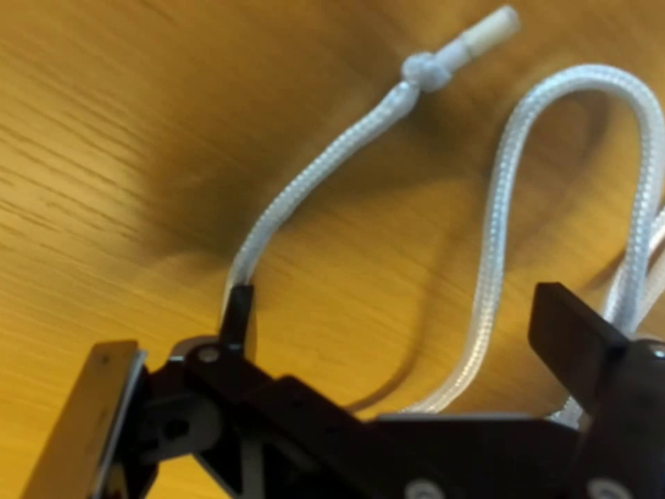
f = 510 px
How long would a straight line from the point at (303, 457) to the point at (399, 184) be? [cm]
9.0 cm
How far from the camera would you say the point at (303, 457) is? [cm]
8.1 cm
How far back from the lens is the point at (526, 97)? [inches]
5.6 in
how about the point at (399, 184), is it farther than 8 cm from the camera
yep
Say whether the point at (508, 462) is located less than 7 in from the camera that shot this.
yep
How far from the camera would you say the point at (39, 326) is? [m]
0.149 m
